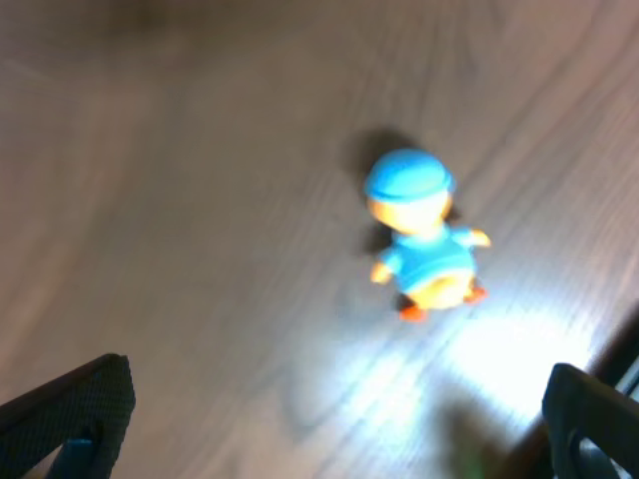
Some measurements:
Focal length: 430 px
Question: What's the depth of the surface at [56, 21] in this frame, in cm? Leave out the unit.
Answer: 28.9

Question: Find the depth of the surface at [25, 75]. In cm, please. Leave out the unit.
Answer: 29.6

Question: Give me the range from the camera to the surface at [372, 210]. In cm, please. Leave out the unit.
Answer: 28.0

Question: What's the z-distance of the surface at [7, 194] from the camera, in cm? Leave out the unit.
Answer: 30.9

Question: So how far away from us is the surface at [356, 327] in this picture, in cm? Leave out the unit.
Answer: 32.0

Question: Looking at this photo, what's the depth of the surface at [32, 60], in cm? Leave out the unit.
Answer: 29.4

